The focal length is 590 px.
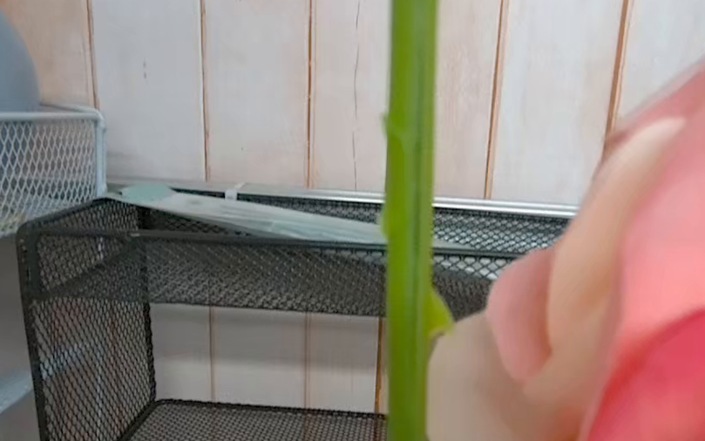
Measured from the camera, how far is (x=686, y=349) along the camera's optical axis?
0.061m

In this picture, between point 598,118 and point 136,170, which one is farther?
point 136,170

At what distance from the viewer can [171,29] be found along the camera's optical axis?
378mm

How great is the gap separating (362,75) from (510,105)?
9.5cm

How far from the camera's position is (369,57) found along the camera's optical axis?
0.372 m

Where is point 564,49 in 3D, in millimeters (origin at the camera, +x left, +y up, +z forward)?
(-132, 98, 360)

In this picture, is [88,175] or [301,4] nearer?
[88,175]

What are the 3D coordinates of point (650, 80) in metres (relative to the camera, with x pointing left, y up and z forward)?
(-0.187, 0.081, 0.358)

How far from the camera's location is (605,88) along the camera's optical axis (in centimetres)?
36.2

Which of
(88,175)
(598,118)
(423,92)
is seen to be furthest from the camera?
(598,118)

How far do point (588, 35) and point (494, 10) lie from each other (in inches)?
2.35

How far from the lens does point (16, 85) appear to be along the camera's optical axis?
26.6 centimetres

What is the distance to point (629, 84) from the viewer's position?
14.16 inches

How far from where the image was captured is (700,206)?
0.207 feet

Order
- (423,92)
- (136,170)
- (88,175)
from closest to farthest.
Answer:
(423,92) → (88,175) → (136,170)

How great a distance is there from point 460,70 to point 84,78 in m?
0.233

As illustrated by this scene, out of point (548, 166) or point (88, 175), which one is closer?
point (88, 175)

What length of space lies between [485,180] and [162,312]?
0.235 metres

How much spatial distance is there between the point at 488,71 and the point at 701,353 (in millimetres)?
325

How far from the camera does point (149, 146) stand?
0.391 m

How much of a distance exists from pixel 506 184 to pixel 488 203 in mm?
23

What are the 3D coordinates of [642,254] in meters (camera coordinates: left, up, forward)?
(-0.032, -0.004, 0.063)

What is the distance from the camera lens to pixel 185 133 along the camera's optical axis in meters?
0.388
